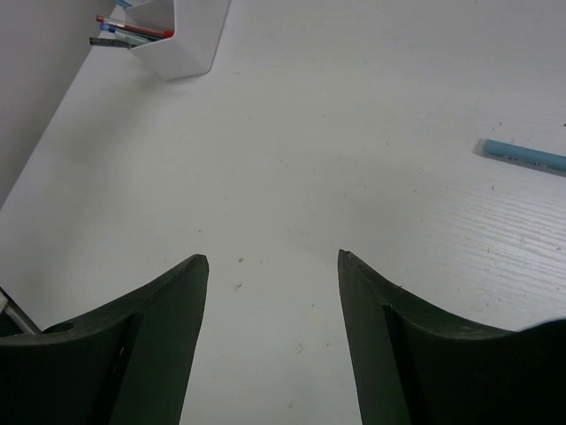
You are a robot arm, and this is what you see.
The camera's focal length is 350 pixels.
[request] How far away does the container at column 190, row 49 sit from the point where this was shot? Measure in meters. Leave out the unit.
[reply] 0.445
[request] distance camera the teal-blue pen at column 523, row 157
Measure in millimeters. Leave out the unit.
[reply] 274
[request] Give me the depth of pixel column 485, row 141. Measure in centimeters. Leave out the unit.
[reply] 29.4
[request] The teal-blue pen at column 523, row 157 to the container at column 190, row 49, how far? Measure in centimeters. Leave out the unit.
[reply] 39.2
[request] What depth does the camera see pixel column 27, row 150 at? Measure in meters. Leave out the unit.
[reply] 0.675
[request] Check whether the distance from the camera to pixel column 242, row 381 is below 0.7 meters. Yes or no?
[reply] yes
